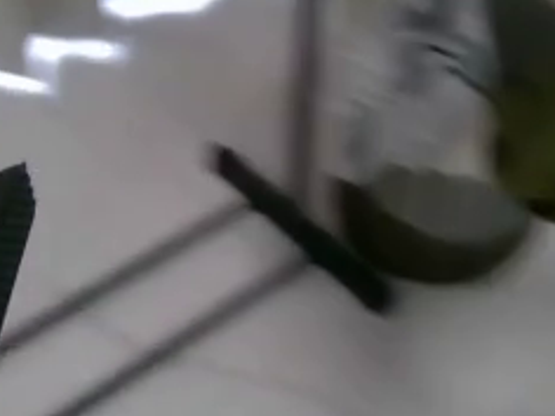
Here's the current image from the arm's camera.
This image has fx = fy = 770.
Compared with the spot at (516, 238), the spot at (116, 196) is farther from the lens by 22 cm.
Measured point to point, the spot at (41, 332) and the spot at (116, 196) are 28 cm apart.
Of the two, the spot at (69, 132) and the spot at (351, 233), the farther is the spot at (69, 132).
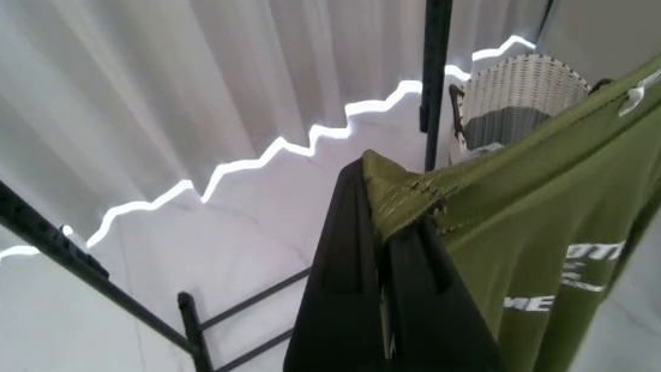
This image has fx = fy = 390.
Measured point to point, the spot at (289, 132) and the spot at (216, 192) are 36 cm apart.
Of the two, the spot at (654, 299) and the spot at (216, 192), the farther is the spot at (216, 192).
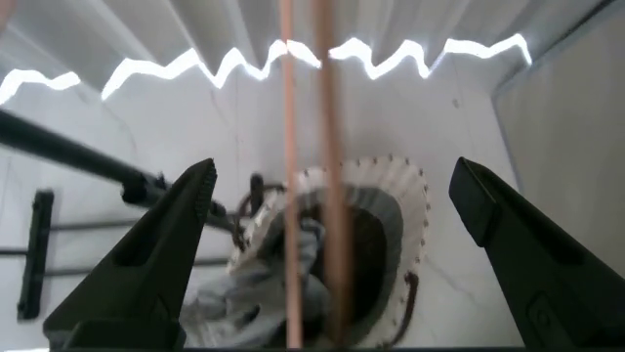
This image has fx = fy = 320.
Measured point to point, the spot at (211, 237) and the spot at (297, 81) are 63 cm apart.
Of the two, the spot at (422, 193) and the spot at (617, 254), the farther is the spot at (617, 254).
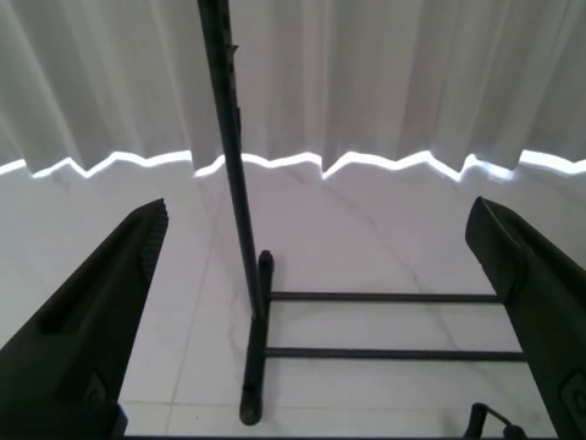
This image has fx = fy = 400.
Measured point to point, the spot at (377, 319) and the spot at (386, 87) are 68 cm apart.
